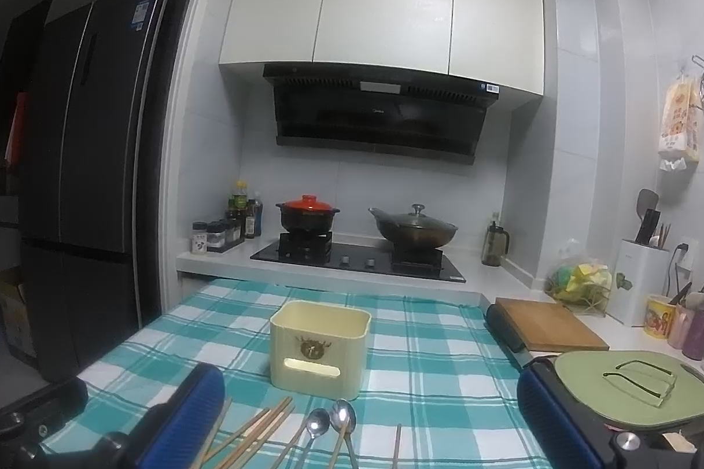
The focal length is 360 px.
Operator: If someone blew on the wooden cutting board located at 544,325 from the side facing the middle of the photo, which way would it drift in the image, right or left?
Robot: right
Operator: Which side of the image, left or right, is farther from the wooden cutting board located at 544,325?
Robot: left
